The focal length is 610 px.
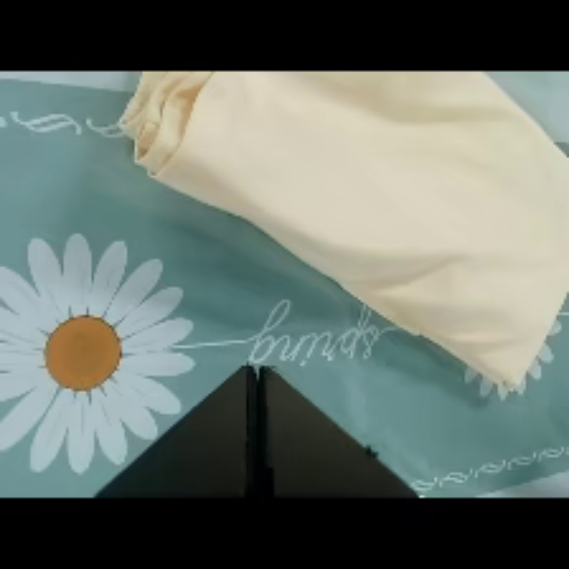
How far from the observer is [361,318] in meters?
0.40

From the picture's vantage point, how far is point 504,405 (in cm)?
46.8

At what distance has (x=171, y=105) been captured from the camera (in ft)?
0.99

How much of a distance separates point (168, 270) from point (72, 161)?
7.5 centimetres

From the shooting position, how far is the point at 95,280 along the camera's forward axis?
12.35 inches

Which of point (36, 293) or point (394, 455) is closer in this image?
point (36, 293)

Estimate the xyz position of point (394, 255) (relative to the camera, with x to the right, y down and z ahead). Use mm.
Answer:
(69, -21, 326)

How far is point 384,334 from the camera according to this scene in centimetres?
40.8

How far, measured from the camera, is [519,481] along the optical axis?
47.7 centimetres

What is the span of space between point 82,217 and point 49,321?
0.180 ft

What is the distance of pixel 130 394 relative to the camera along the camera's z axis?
32.7 centimetres

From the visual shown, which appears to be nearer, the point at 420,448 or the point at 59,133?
the point at 59,133

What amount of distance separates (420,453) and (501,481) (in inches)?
3.47

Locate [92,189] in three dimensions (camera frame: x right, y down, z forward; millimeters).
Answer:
(-87, -54, 310)

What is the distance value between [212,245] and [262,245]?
1.28 inches

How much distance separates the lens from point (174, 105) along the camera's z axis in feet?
0.99

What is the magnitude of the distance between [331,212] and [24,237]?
15.3 centimetres

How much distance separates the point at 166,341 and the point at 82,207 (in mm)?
84

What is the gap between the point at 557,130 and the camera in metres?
0.47

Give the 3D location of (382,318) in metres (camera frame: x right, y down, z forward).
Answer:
(0.078, 0.016, 0.406)

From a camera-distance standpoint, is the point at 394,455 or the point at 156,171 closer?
the point at 156,171
